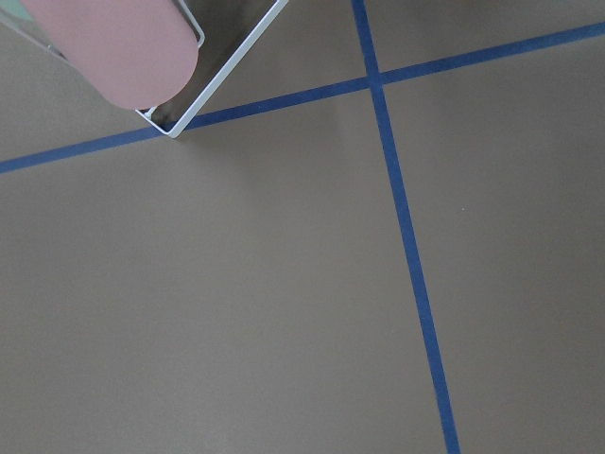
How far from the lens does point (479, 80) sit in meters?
0.35

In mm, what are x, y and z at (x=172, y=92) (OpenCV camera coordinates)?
(-89, -93, 299)

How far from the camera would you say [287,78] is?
14.23 inches

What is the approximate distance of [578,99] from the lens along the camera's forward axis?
13.36 inches

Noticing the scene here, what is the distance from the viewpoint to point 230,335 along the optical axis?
0.36 meters

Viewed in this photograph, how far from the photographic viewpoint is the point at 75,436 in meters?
0.38

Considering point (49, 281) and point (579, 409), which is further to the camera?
point (49, 281)

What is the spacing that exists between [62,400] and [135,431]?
0.07m

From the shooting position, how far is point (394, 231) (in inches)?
13.85

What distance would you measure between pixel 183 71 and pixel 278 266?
0.533ft

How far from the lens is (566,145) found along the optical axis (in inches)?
13.38

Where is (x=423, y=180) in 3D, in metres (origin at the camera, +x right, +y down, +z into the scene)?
(0.096, -0.039, 0.350)

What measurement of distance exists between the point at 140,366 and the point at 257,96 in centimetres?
24.6

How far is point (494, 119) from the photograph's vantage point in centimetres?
34.5

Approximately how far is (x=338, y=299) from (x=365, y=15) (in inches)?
9.08

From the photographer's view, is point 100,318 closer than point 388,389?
No

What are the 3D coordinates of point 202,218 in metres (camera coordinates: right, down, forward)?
(-0.084, -0.010, 0.367)

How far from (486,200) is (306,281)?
155mm

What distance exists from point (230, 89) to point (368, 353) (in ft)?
0.80

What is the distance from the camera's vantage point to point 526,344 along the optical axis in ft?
1.12

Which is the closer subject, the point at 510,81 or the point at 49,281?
the point at 510,81
